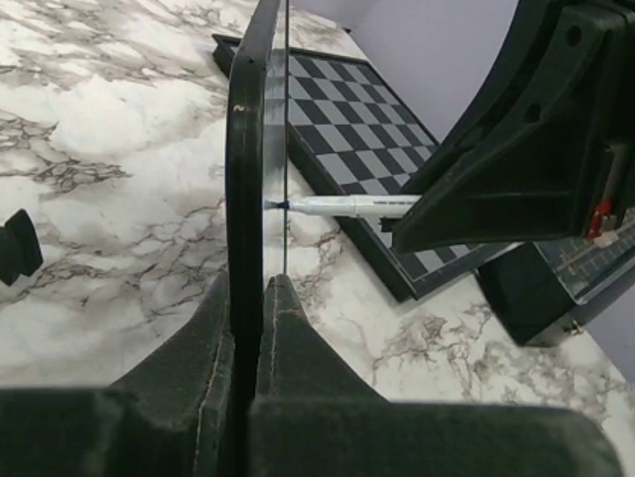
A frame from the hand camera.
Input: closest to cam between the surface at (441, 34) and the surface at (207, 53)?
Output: surface at (207, 53)
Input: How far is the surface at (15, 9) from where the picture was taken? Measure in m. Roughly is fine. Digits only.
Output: 0.43
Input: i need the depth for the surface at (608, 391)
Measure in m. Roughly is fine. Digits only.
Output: 0.68
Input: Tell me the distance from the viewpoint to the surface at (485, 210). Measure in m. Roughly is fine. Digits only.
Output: 0.27
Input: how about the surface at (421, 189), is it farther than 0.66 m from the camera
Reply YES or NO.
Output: NO
